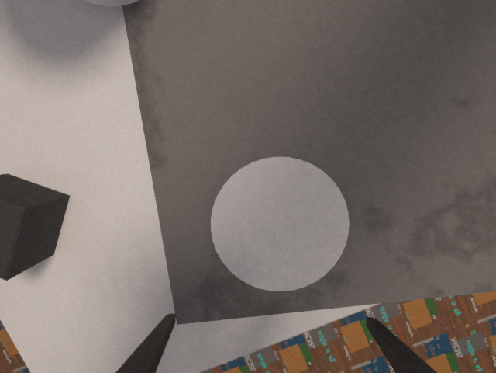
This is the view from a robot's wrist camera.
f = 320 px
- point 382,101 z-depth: 200 millimetres
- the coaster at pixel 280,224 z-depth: 210 millimetres
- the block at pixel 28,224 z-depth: 182 millimetres
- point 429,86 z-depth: 198 millimetres
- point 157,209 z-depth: 215 millimetres
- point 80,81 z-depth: 206 millimetres
